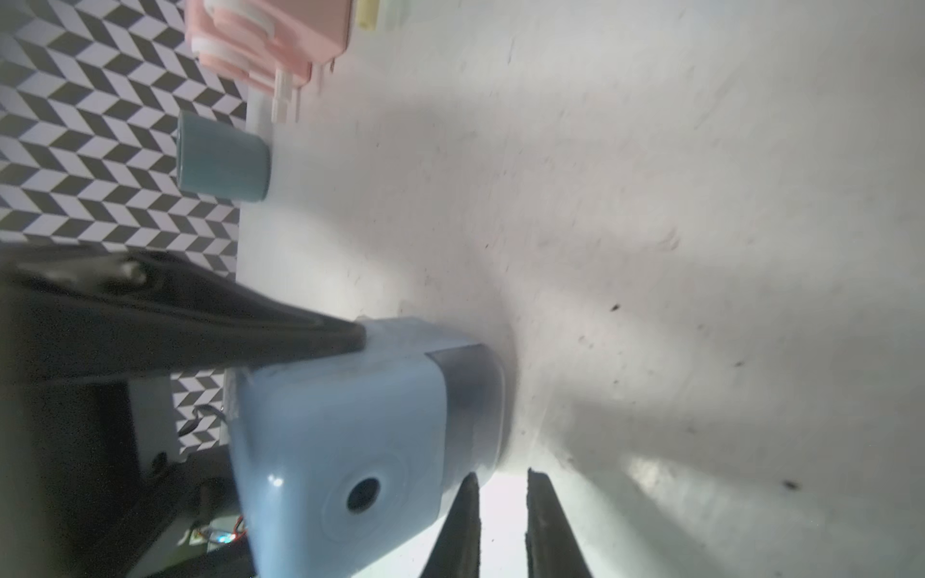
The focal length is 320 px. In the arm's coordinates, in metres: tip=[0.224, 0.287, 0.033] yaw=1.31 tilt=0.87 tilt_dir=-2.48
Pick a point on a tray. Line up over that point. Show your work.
Tray: at (467, 400)
Where the gripper would land: (542, 452)
Gap right in the image ≈ -0.014 m
Gap up in the image ≈ 0.019 m
Image right, in the arm's axes = (cos(yaw), sin(yaw)) = (cos(1.31), sin(1.31)) = (0.258, 0.966)
Image up, in the arm's axes = (-sin(yaw), cos(yaw)) = (-0.966, 0.258)
Move = gap right · image right + gap up · image up = -0.014 · (0.258, 0.966) + 0.019 · (-0.966, 0.258) = (-0.022, -0.009) m
Goal = tip + move = (0.224, 0.287) + (-0.022, -0.009) = (0.202, 0.278) m
Distance to move = √((-0.022)² + (-0.009)²) = 0.024 m
Lined up to begin with (within 0.02 m)? 0.024 ≥ 0.02, so no
